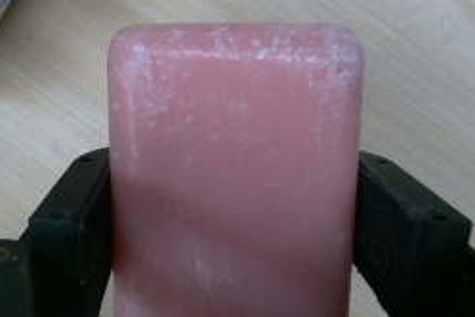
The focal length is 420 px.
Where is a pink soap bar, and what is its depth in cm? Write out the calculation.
Pixel: (235, 100)
Edge pixels: (113, 199), (353, 199)
Apparent size = 353 − 113 = 240 px
Real size ≈ 4.8 cm
Depth = focal length × real size / apparent size = 420 × 4.8 / 240 = 8.4 cm
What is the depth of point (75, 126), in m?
0.186
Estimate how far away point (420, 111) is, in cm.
16.5
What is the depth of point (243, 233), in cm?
8.2
